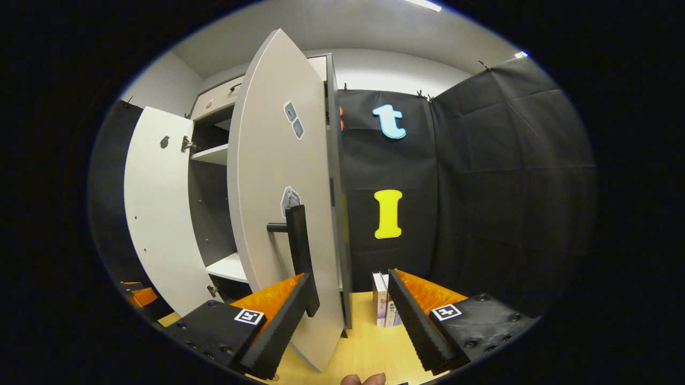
camera depth of point 361,117 (cm) ... 96.4
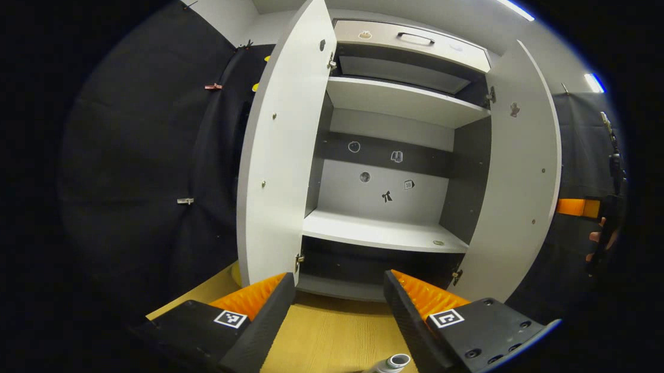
camera depth of the white cabinet at 385,236 (cm) ... 49.9
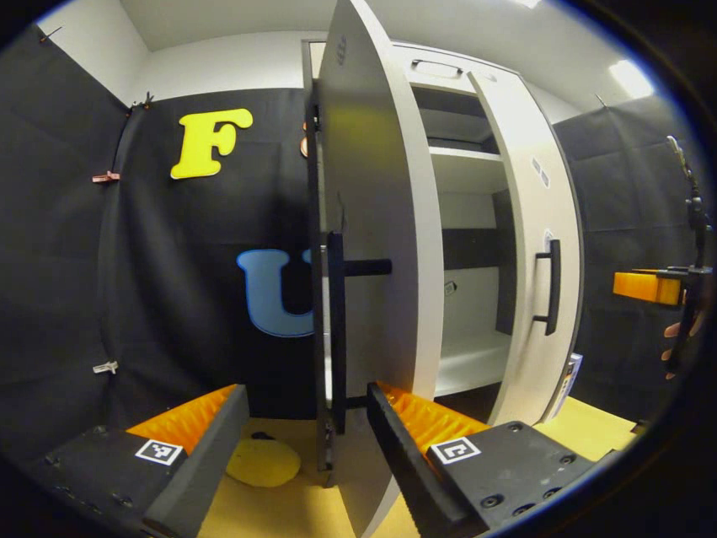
camera depth of point 121,349 (cm) ... 56.4
